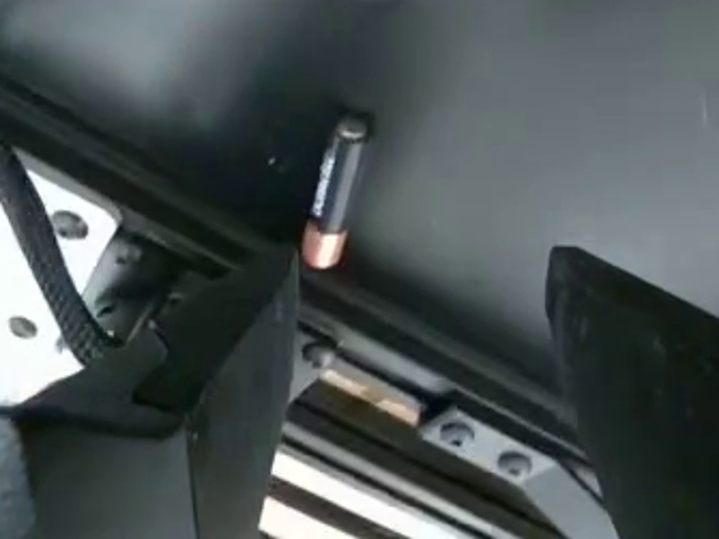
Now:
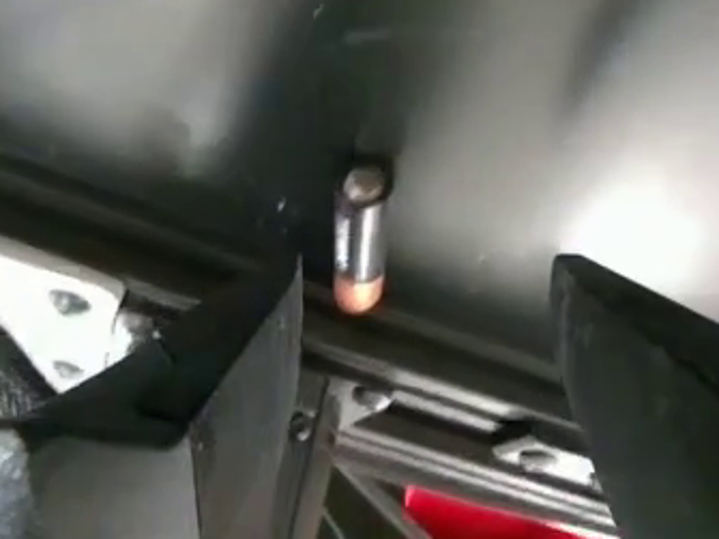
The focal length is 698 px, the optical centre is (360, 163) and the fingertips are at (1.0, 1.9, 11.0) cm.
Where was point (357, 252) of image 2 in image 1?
[333, 198]
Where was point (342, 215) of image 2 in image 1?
[329, 155]
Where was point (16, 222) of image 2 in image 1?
[40, 144]
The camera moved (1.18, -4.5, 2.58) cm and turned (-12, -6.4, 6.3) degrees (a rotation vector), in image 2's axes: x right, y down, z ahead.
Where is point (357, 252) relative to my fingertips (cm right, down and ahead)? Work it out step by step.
Same point in image 1: (333, 198)
Lens distortion: small
Without the rotation = (333, 198) rotated by (12, 6.4, -6.3) degrees = (407, 49)
Shift in y = 49 − 252 = -203 px
Pixels from centre = 49 − 163 = -114 px
Depth = (focal length × move down − pixels from centre × move ahead) / shift = (698 × (-4.5) − (-114) × 2.58) / (-203) = (-3141 − (-294.12)) / (-203) = -2846.88 / (-203) = 14.0 cm
Right of the camera = (x − centre x) × depth / focal length = (357 − 360) × 14.0 / 698 = -0.1 cm
Down from the camera = (y − centre y) × depth / focal length = (252 − 163) × 14.0 / 698 = 1.8 cm
From the fingertips = (right, down, depth) − fingertips = (-0.1, 1.8, 14.0) − (1.0, 1.9, 11.0) = (-1.1, -0.1, 3.0) cm
Between the fingers? no
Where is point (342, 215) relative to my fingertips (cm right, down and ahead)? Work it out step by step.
Same point in image 1: (329, 155)
Lens distortion: small
Without the rotation = (329, 155) rotated by (12, 6.4, -6.3) degrees = (398, 6)
Shift in y = 6 − 215 = -209 px
Pixels from centre = 6 − 163 = -157 px
Depth = (focal length × move down − pixels from centre × move ahead) / shift = (698 × (-4.5) − (-157) × 2.58) / (-209) = (-3141 − (-405.06)) / (-209) = -2735.94 / (-209) = 13.1 cm
Right of the camera = (x − centre x) × depth / focal length = (342 − 360) × 13.1 / 698 = -0.3 cm
Down from the camera = (y − centre y) × depth / focal length = (215 − 163) × 13.1 / 698 = 1.0 cm
From the fingertips = (right, down, depth) − fingertips = (-0.3, 1.0, 13.1) − (1.0, 1.9, 11.0) = (-1.3, -0.9, 2.1) cm
Between the fingers? no
